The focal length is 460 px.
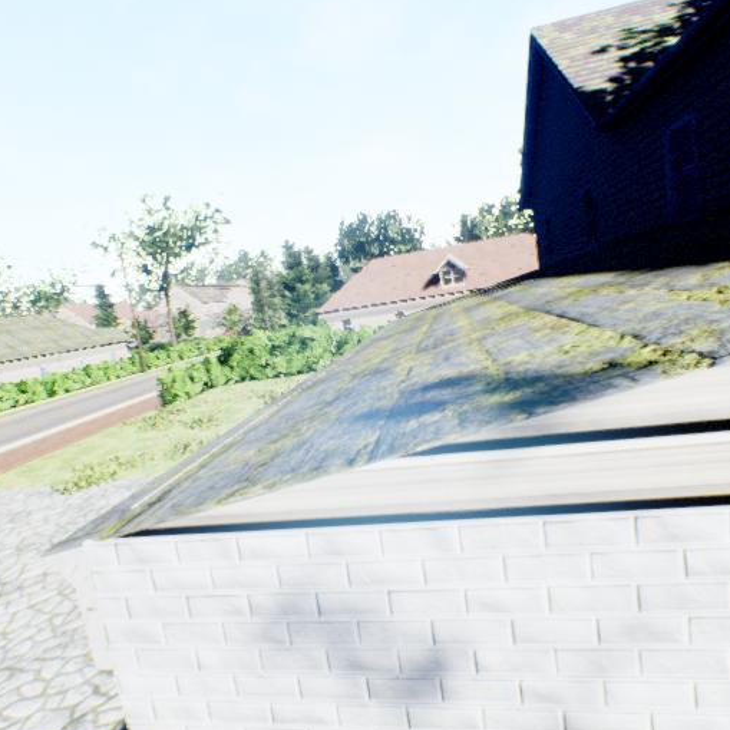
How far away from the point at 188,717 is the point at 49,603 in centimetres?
817

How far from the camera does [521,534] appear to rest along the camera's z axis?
1.06 metres

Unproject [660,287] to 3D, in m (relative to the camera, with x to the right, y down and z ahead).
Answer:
(1.30, -0.34, 2.03)

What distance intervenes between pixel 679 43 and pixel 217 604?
850 cm

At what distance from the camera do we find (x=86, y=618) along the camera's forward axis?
4.32 feet

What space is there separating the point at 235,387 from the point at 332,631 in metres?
27.4

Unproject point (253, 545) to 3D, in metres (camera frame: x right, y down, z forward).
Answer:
(-0.29, 0.46, 1.18)

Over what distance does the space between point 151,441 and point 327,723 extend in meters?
18.1

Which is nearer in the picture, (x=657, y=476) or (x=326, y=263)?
(x=657, y=476)

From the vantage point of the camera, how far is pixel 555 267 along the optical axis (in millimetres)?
7780

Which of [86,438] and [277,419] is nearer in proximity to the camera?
[277,419]

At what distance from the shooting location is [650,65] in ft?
34.2

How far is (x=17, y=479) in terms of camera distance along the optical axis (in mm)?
14889

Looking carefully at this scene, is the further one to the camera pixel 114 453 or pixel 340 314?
pixel 340 314

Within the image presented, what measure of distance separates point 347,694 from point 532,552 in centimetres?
62

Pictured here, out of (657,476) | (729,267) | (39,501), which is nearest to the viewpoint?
(657,476)

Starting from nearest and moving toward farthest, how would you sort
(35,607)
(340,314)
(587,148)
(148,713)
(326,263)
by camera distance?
(148,713) → (35,607) → (587,148) → (340,314) → (326,263)

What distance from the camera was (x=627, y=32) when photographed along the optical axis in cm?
1205

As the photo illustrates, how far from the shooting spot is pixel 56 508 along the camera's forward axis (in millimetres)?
11711

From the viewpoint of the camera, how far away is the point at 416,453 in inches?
42.0

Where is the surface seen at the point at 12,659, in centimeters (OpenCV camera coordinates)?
(-477, 397, 622)

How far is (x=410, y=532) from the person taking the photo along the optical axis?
3.62ft

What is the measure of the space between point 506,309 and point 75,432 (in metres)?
20.7
